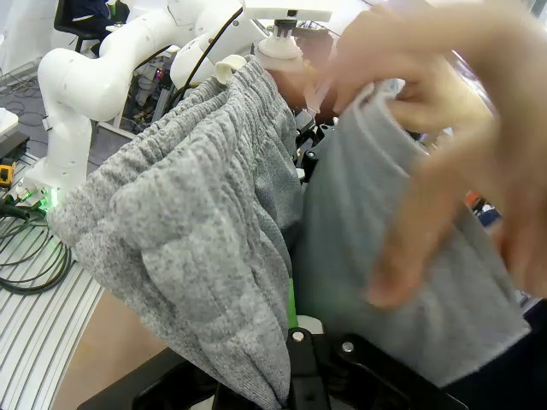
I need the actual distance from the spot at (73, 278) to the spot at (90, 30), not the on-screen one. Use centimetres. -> 247.2 centimetres or so.
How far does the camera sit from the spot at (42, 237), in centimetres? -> It's 58.5 centimetres away.
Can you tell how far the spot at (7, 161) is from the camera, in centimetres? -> Around 60.1 centimetres.
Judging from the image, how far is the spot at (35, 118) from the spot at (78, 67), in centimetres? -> Just about 216.2 centimetres.
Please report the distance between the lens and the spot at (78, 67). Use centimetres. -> It's 47.4 centimetres away.
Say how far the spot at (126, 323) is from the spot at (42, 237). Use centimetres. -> approx 36.5 centimetres
